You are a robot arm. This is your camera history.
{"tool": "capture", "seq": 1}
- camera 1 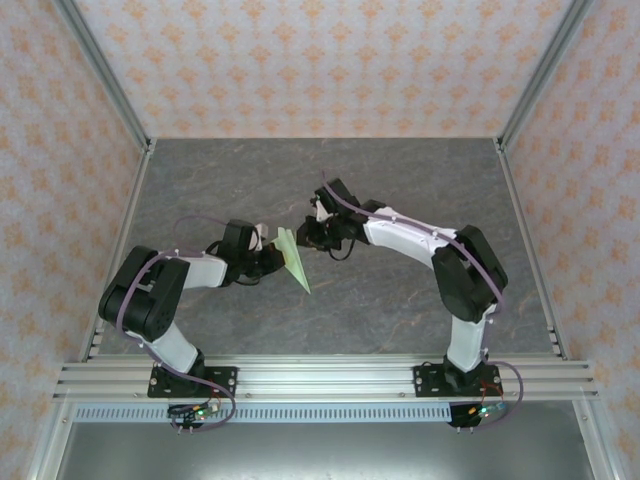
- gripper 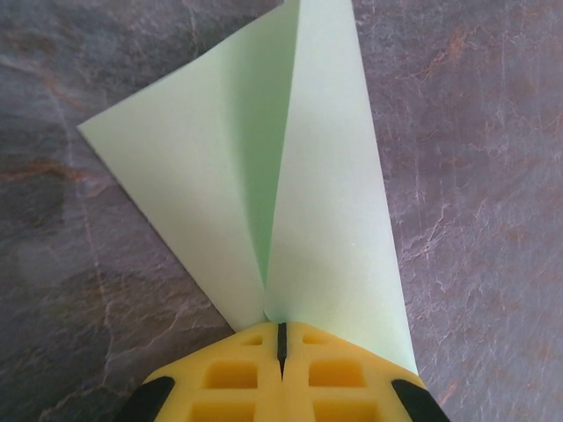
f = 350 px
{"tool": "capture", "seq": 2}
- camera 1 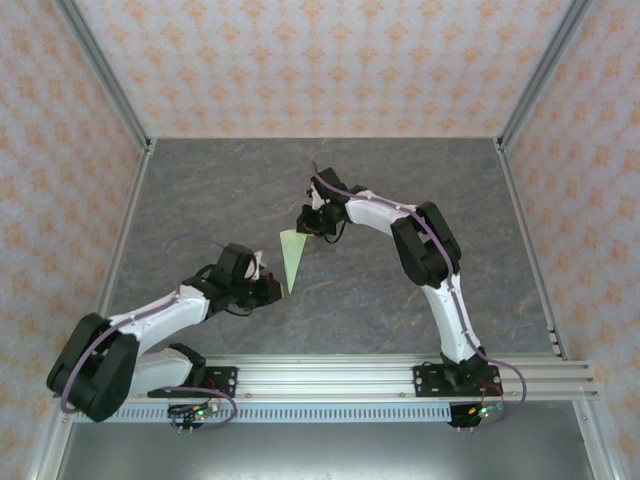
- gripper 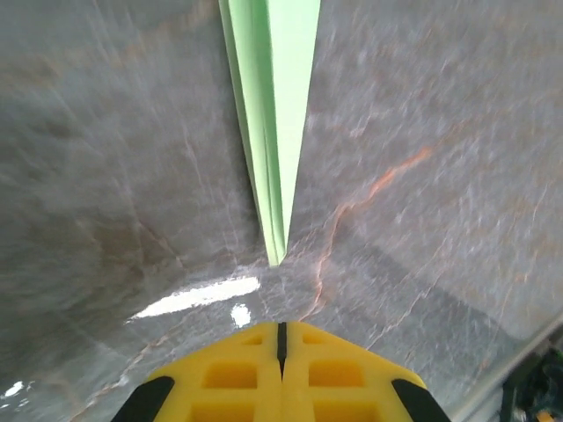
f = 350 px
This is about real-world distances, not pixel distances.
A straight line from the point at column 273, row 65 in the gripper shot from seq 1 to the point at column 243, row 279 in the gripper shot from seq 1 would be 2 inches long.
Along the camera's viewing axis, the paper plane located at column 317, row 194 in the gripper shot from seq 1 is 4 inches out.
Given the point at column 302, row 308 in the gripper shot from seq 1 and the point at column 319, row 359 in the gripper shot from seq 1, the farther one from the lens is the point at column 302, row 308 in the gripper shot from seq 1.
